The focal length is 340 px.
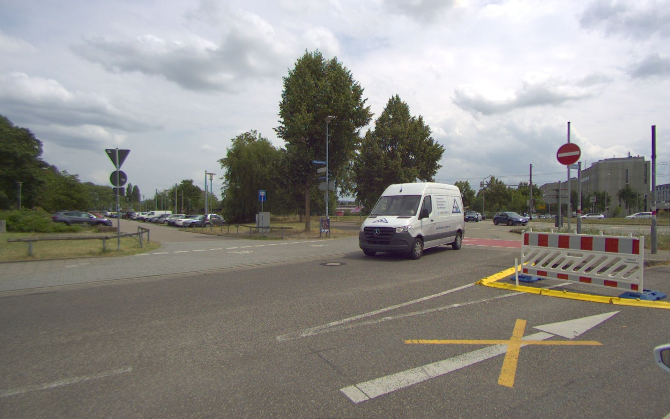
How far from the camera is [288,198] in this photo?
40207 mm

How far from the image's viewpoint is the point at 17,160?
5922 cm

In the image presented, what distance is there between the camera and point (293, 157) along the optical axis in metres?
22.8

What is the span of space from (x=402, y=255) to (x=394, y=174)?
1841 centimetres

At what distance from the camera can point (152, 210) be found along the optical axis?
203 feet

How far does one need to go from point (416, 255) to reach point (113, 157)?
11.4 meters

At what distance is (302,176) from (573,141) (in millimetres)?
16325

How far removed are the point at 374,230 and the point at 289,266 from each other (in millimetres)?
3581

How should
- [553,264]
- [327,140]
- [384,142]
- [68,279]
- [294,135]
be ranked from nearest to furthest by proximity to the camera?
[68,279] → [553,264] → [294,135] → [327,140] → [384,142]

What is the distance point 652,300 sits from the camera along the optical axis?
5551 millimetres

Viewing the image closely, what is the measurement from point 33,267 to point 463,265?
443 inches

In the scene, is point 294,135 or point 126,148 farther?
point 294,135

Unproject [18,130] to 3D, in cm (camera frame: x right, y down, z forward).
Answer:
(-5679, -1390, 6109)

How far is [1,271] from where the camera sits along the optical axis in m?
8.48

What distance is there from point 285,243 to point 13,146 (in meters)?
66.7

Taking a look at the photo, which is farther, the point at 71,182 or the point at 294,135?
the point at 71,182

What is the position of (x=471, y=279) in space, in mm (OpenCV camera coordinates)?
(2845, 1380, 7286)

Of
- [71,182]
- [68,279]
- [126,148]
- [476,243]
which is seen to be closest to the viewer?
[68,279]

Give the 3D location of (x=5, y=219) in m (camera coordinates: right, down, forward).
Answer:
(-22.45, 0.50, 23.24)

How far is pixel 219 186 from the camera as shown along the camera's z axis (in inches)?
2176

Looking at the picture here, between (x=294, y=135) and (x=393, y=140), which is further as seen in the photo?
(x=393, y=140)

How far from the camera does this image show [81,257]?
10.6 m

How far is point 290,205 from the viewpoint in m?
40.9
